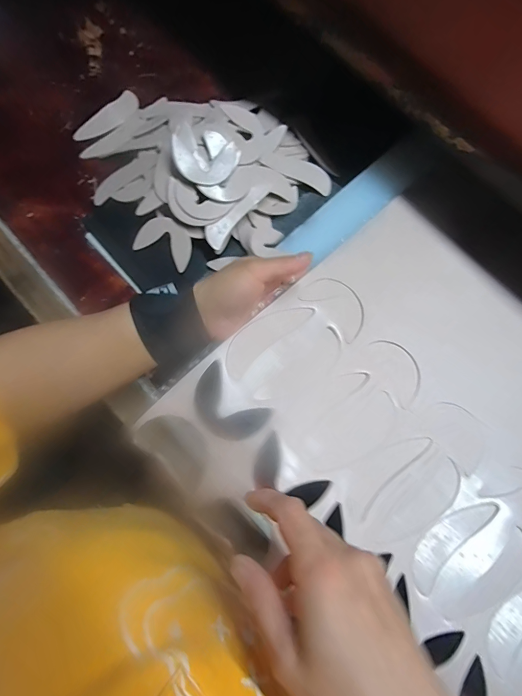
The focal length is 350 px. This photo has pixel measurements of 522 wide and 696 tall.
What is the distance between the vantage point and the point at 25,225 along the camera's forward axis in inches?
16.53

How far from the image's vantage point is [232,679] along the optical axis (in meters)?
0.194

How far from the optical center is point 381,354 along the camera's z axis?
0.341 meters

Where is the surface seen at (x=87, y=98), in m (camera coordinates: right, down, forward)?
(-0.223, -0.320, 0.454)

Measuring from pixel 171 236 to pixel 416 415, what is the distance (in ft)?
1.037

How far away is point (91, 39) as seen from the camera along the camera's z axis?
487mm

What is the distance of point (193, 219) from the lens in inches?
15.17

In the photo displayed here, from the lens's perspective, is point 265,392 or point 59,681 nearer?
point 59,681

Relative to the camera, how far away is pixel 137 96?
0.465 m

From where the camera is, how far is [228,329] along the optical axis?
300mm

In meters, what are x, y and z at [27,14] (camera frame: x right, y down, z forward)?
(-0.333, -0.475, 0.504)

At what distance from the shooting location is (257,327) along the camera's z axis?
318 mm

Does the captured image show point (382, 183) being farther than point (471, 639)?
Yes

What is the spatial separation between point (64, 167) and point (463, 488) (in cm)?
56.4

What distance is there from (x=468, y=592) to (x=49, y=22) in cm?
83.5

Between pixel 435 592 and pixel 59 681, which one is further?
pixel 435 592

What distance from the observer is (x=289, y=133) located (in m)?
0.435

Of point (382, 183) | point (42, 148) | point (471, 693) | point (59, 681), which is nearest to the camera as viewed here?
point (59, 681)

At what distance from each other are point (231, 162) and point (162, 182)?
0.079 metres

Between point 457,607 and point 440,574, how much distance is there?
0.027 m

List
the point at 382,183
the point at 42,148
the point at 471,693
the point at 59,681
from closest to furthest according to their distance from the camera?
1. the point at 59,681
2. the point at 471,693
3. the point at 382,183
4. the point at 42,148

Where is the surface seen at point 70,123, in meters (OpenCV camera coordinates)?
(-0.241, -0.284, 0.447)

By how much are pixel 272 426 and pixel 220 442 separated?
0.045 metres
